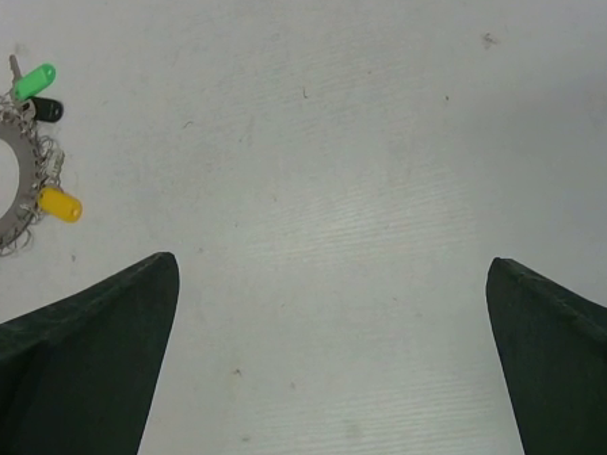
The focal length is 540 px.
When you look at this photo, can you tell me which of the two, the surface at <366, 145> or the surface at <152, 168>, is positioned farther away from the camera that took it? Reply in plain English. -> That's the surface at <152, 168>.
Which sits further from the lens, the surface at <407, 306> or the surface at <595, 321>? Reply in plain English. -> It's the surface at <407, 306>.
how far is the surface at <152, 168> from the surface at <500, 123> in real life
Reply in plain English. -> They're about 0.29 meters apart.
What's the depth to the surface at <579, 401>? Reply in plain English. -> The surface at <579, 401> sits about 0.09 meters away.
